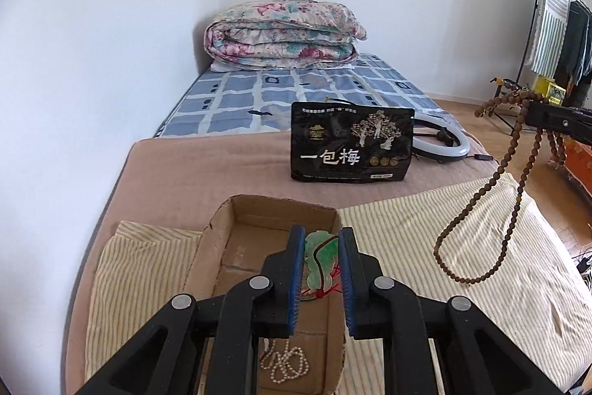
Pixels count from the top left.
<question>Distance from the black snack bag at pixel (352, 142) to the open cardboard box at pixel (236, 214) in centimeters? Leave out the unit.</question>
<answer>24.3</answer>
<question>How wide should I open the fingers to get around the black snack bag in centimeters? Leave out the unit.</question>
<answer>15.3</answer>
<question>Which of the black snack bag and the green jade pendant is at the greater distance from the camera?</question>
<answer>black snack bag</answer>
<question>how far is the folded floral quilt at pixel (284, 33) from the green jade pendant at pixel (320, 255) in real life
(in centimeters) Leave out the unit.</question>
<answer>110.6</answer>
<question>Work out which of the open cardboard box and the folded floral quilt is closer to the camera.</question>
<answer>open cardboard box</answer>
